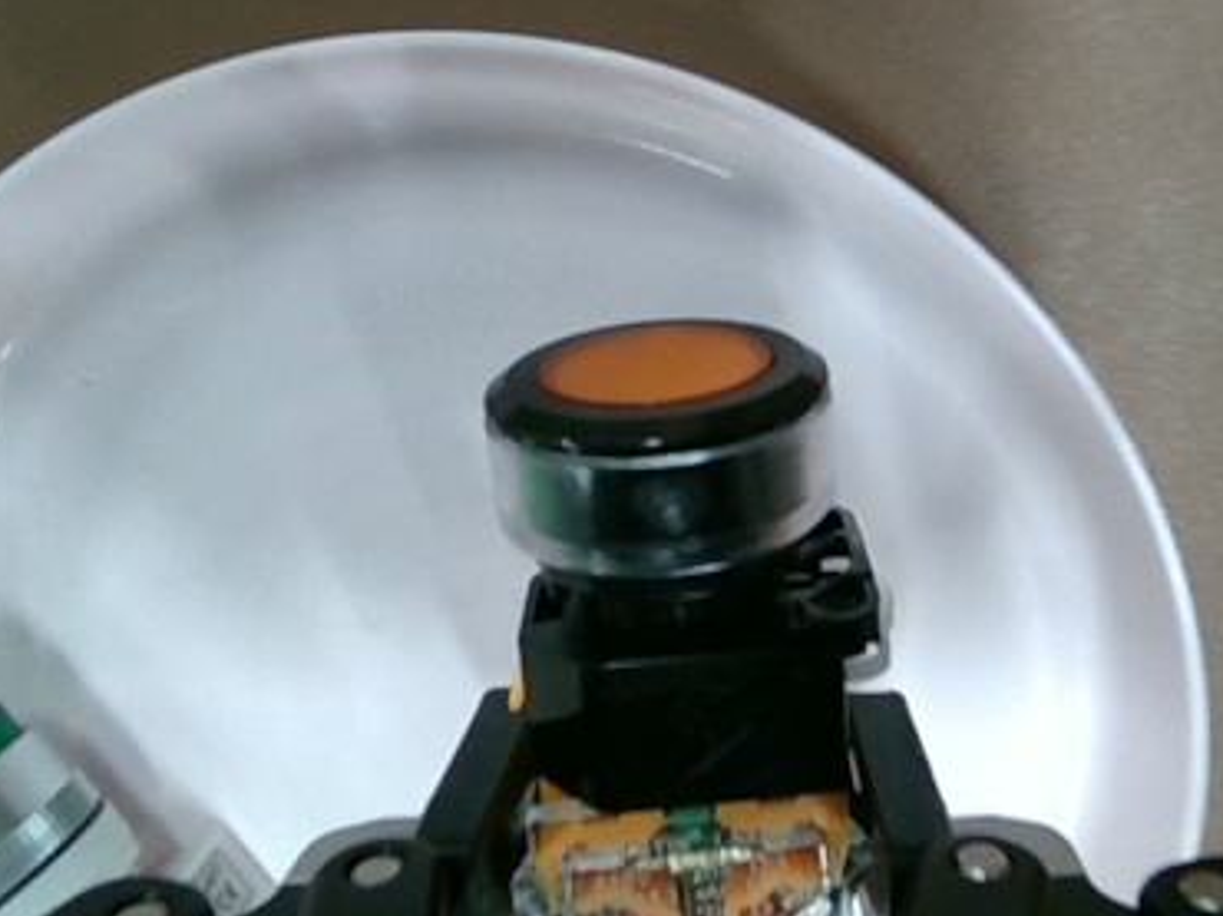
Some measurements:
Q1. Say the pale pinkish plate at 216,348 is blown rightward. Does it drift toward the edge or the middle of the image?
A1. the middle

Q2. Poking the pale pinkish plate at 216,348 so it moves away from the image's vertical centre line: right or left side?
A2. right

